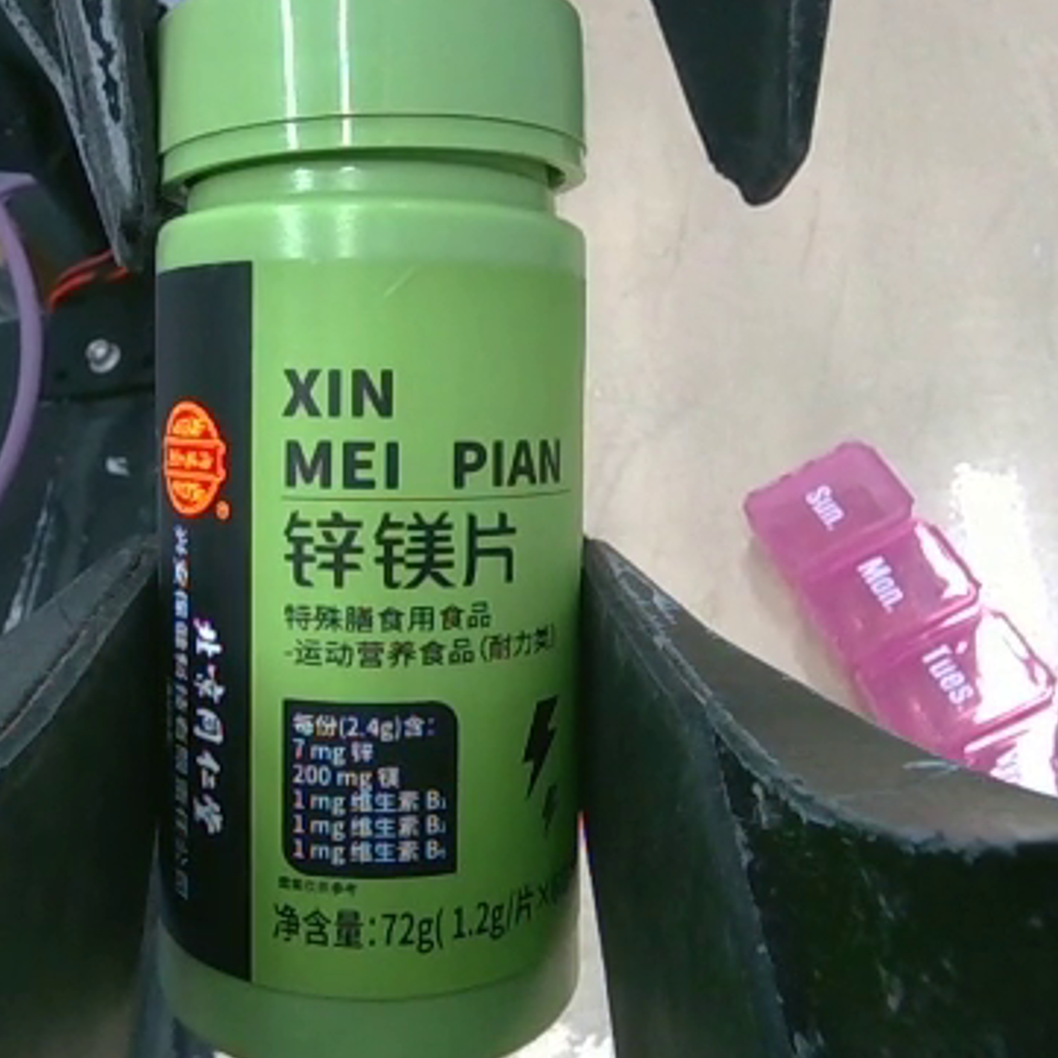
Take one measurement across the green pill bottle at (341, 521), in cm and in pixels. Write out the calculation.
True size ≈ 4.4 cm
Edges: (163, 519), (582, 524)
Size in the image = √((582 − 163)² + (524 − 519)²) = 419 px
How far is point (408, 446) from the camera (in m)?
0.11
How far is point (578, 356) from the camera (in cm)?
12.5
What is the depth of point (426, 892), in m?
0.11
